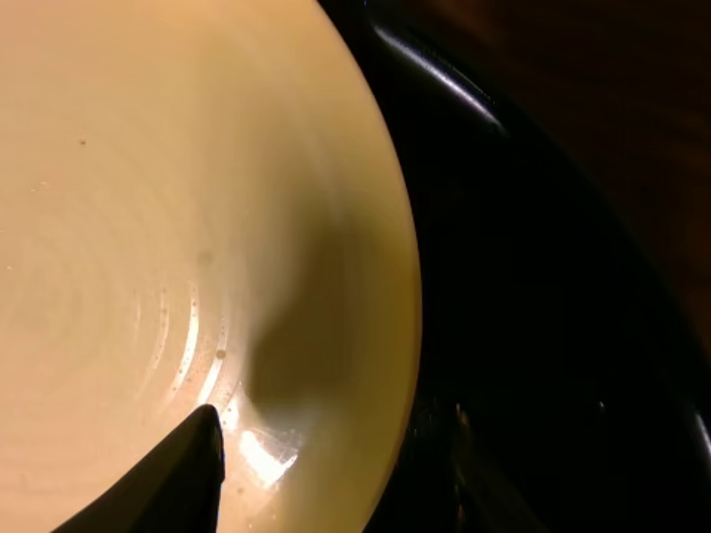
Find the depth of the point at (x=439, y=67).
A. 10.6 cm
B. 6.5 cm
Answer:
A.
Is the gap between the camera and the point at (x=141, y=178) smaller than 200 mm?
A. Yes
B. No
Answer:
A.
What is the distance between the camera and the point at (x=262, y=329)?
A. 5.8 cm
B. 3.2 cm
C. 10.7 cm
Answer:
C.
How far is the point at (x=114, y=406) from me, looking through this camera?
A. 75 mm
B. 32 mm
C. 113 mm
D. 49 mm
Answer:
C.
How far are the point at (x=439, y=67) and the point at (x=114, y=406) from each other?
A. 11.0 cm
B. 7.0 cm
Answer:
A.
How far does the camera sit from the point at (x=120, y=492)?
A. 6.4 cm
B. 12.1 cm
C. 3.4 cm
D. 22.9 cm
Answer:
A.
